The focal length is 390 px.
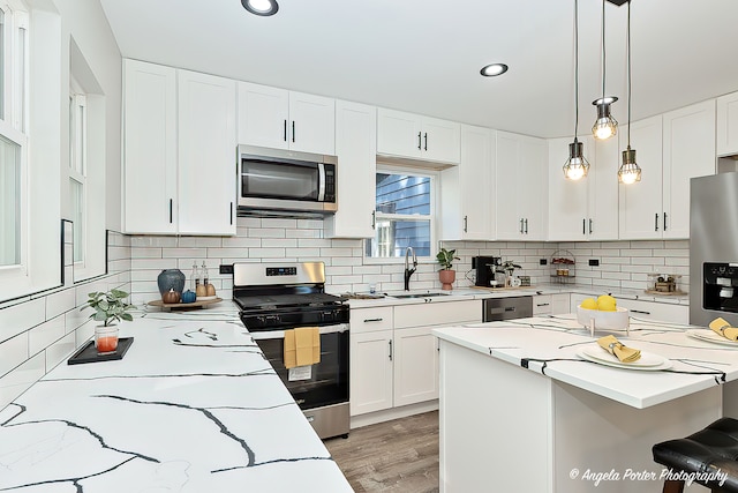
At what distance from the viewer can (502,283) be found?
383cm

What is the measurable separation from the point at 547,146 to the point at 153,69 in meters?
3.54

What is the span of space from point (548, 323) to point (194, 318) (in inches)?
73.6

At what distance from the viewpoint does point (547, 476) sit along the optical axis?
4.38 feet

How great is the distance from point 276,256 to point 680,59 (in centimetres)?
297

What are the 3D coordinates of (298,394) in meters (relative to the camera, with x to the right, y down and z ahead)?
(-0.47, 0.98, 2.58)

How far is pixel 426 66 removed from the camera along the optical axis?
2430 mm

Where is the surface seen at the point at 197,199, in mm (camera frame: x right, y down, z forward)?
(-1123, -310, 2535)

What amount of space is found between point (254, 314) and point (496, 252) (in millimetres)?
2700

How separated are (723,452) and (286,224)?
107 inches

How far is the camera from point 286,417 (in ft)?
2.77

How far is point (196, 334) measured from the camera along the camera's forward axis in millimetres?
1693

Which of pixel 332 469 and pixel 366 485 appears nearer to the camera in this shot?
pixel 332 469

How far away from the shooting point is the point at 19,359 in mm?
993

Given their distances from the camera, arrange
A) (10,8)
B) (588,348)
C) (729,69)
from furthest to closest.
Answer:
(729,69) > (588,348) > (10,8)

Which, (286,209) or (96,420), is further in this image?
(286,209)

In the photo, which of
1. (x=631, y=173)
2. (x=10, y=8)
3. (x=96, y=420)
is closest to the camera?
(x=96, y=420)

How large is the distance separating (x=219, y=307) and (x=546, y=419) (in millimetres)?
2009

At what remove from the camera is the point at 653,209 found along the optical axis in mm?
3330

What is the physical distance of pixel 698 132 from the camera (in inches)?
119

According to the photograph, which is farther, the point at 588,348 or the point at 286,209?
the point at 286,209

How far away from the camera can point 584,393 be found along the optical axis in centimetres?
137

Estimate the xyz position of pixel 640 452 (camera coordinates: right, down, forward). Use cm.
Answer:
(107, 81, 153)
